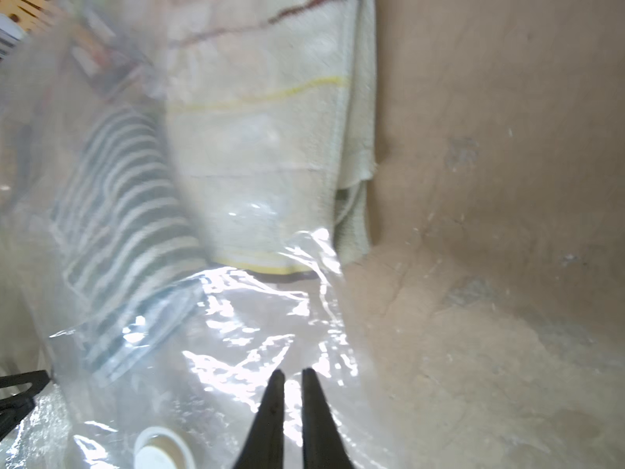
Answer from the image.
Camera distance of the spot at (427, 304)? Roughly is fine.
15 cm.
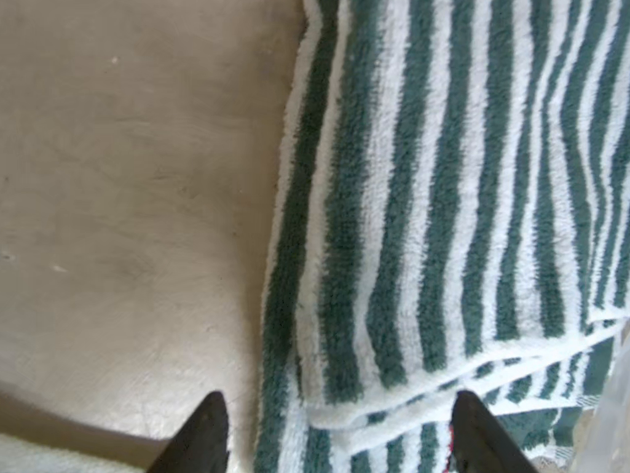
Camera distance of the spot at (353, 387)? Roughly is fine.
12 cm.
